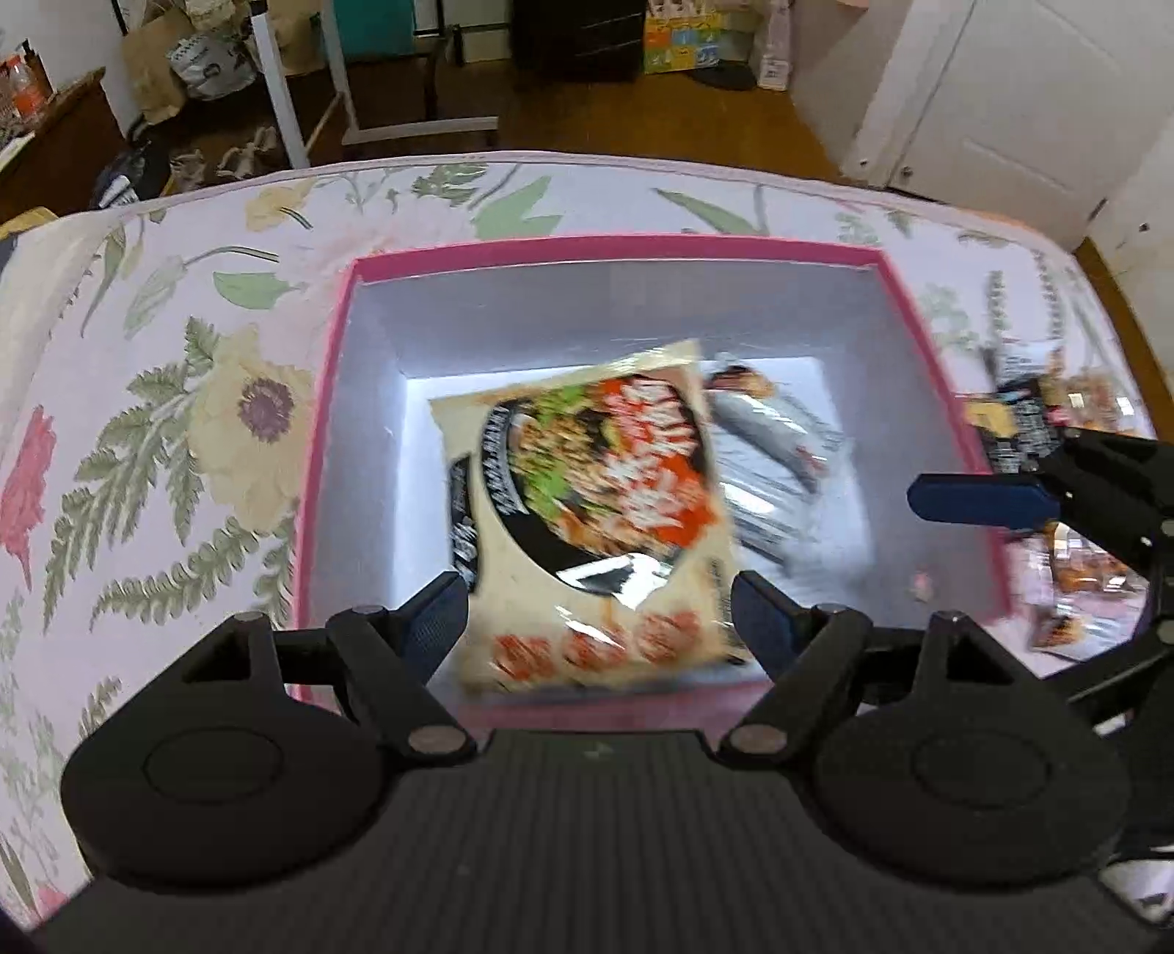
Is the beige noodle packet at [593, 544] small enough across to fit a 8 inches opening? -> yes
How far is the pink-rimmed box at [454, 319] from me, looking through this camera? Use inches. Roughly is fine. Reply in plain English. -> About 11 inches.
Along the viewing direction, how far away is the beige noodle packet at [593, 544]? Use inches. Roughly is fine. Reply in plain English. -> Looks like 9 inches.
